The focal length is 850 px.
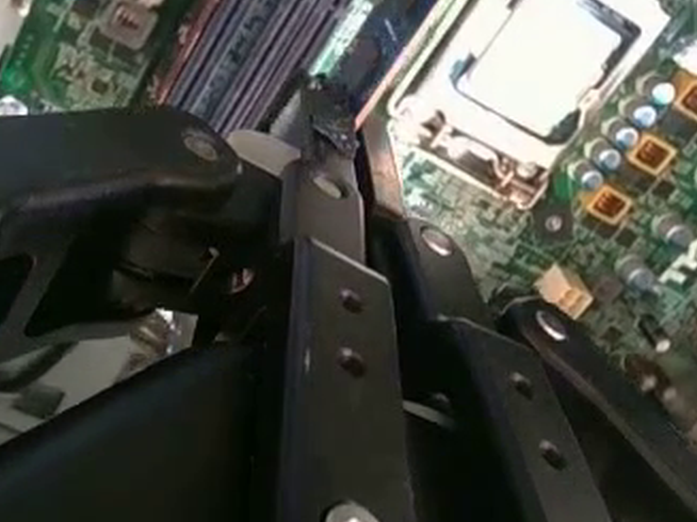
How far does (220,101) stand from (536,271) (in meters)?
0.110

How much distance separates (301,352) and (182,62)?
0.135 meters

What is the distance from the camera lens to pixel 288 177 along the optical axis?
0.124 metres

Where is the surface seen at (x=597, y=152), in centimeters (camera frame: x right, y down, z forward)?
(6.8, -3.0, 23.4)

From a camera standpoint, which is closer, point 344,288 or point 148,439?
point 148,439

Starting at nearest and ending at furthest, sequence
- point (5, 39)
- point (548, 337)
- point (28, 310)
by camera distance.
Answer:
1. point (28, 310)
2. point (548, 337)
3. point (5, 39)

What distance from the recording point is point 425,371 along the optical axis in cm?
10.5

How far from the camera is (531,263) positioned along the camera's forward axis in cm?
25.7

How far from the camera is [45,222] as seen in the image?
0.087 metres

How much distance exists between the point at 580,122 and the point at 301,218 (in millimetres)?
137

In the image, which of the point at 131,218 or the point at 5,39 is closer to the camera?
the point at 131,218

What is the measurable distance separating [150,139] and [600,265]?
0.184 metres

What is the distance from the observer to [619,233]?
25.4 cm

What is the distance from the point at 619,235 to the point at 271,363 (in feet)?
0.631

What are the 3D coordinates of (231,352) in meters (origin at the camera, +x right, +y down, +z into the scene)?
(-0.012, 0.009, 0.088)

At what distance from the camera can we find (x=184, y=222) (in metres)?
0.106

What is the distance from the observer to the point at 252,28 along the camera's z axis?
199mm

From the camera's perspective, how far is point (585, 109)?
226 millimetres

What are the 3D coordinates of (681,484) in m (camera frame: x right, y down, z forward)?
(0.036, 0.024, 0.097)

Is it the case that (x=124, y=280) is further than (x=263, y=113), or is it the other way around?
(x=263, y=113)

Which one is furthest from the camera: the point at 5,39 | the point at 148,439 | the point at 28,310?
the point at 5,39

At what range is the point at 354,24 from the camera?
0.687ft

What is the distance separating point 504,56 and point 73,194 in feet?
0.494
